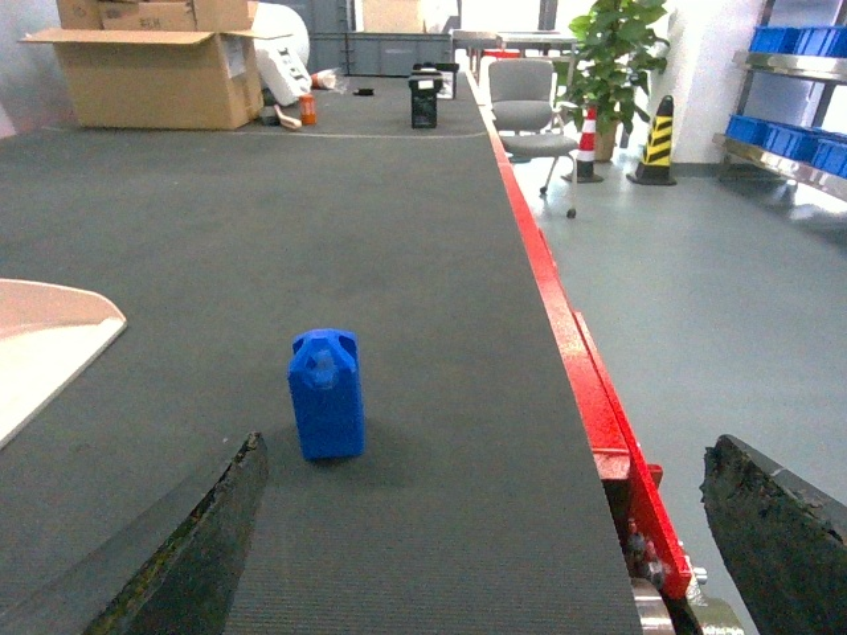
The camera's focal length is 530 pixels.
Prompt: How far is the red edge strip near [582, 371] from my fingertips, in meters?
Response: 0.428

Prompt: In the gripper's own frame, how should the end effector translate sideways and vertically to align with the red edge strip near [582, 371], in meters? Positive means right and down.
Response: 0.129, 0.219

